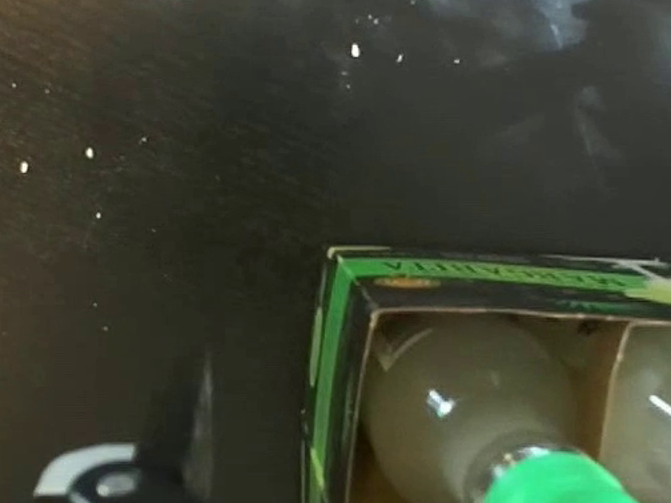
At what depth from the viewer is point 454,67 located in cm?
31.1

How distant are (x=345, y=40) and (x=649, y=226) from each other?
0.117 meters

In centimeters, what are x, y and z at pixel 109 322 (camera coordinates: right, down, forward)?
(-7.3, 2.3, 31.3)

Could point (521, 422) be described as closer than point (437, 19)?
Yes

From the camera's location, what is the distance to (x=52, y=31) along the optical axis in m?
0.297

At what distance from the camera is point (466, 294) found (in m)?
0.224

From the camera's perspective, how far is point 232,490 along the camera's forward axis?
326mm

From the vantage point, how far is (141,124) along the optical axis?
0.304 m

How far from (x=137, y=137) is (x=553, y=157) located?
0.133 meters

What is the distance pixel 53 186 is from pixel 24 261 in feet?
0.085

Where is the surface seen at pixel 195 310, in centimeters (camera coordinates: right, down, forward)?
(-4.6, 1.9, 31.5)

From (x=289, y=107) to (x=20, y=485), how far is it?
153 mm

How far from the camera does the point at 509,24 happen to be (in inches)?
12.21

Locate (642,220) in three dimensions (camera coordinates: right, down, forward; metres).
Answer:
(0.100, -0.010, 0.325)

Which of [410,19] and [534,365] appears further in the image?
[410,19]

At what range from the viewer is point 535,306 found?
0.213 m

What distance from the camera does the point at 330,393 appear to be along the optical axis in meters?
0.253

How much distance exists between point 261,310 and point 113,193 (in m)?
0.060

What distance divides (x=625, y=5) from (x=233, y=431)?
0.610 feet

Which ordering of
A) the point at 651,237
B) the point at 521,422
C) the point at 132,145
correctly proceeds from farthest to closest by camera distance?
the point at 651,237
the point at 132,145
the point at 521,422

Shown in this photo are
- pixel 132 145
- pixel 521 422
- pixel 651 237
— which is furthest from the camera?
pixel 651 237

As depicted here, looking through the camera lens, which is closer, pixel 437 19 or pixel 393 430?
pixel 393 430

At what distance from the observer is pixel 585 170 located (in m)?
0.320
